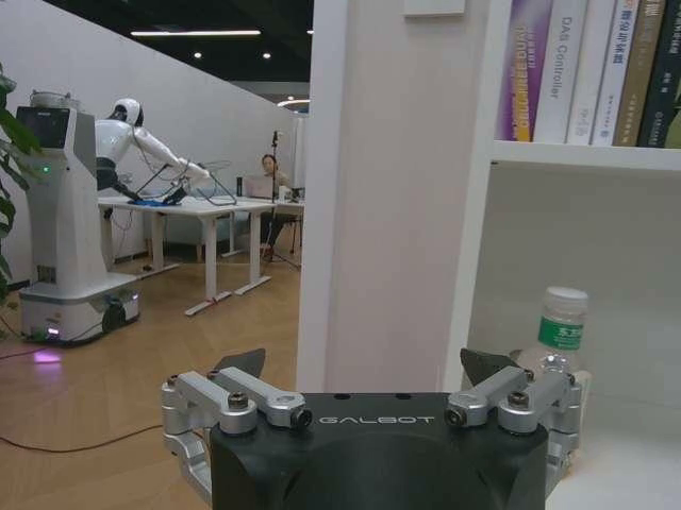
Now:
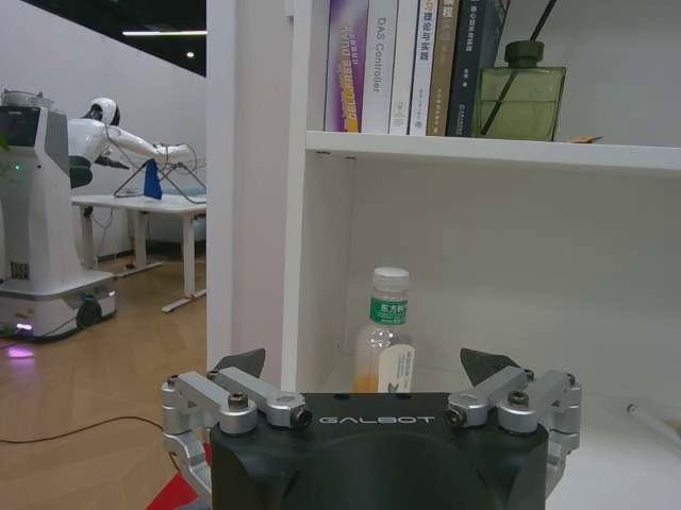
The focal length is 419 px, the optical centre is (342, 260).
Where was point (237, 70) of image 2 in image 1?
[345, 72]
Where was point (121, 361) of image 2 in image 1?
[150, 367]
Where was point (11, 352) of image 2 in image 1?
[37, 357]
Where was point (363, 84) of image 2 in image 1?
[539, 89]
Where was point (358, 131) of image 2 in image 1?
[530, 140]
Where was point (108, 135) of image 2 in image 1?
[133, 136]
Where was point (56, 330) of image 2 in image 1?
[83, 335]
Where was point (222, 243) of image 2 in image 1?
[321, 254]
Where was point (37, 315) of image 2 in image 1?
[65, 319]
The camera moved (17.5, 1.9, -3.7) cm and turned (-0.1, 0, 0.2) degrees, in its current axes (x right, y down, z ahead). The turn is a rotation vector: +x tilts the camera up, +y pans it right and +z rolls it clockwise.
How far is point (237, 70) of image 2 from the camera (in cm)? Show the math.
Match in image 1: (345, 72)
Lens distortion: small
Corrected for the turn = (345, 72) rotated by (0.1, 0, -0.2) degrees = (344, 71)
Parallax in x = 344 - 237 = 107 px
Pixels from centre = 344 - 342 = 2 px
Depth = (focal length * move right - pixels from centre * move ahead) / parallax = (419 * 17.5 - 2 * (-3.7)) / 107 = (7332.5 - (-7.4)) / 107 = 7339.9 / 107 = 68.6 cm
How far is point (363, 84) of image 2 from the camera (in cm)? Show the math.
Match in image 1: (539, 89)
Lens distortion: small
Corrected for the turn = (539, 89) rotated by (0.1, 0, -0.2) degrees = (539, 87)
Parallax in x = 539 - 363 = 176 px
Pixels from centre = 539 - 342 = 197 px
Depth = (focal length * move right - pixels from centre * move ahead) / parallax = (419 * 17.5 - 197 * (-3.7)) / 176 = (7332.5 - (-728.9)) / 176 = 8061.4 / 176 = 45.8 cm
